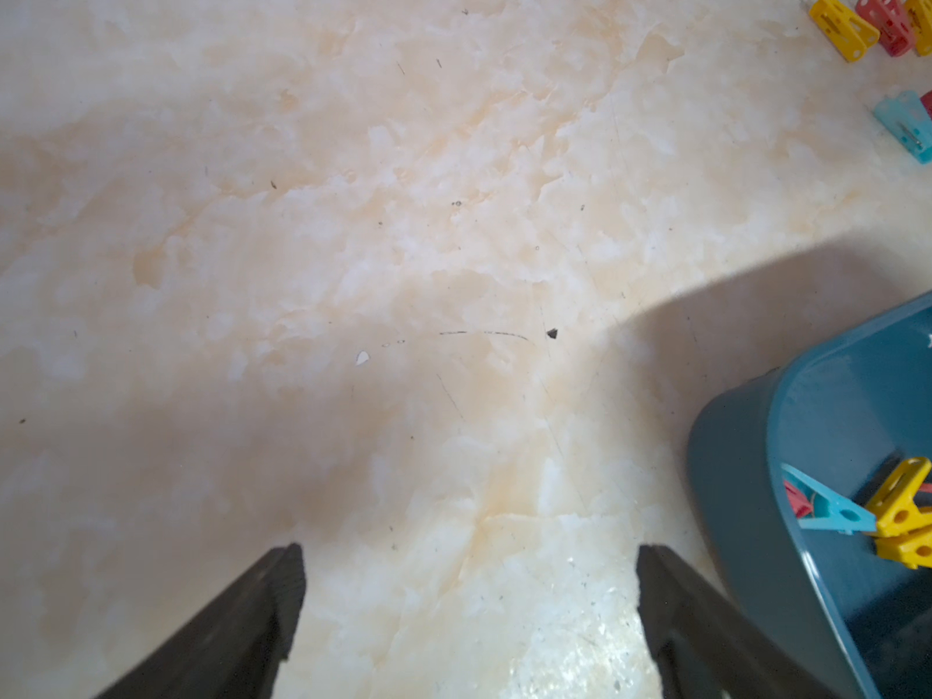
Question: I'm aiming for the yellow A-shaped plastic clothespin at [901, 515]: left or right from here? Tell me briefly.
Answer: Right, judging by the image.

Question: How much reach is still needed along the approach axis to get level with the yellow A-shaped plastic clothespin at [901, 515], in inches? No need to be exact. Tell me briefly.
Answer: Around 3 inches forward.

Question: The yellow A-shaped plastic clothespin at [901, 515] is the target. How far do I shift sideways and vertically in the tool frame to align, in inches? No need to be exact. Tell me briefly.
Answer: The gripper should go 9 inches right and 3 inches down.

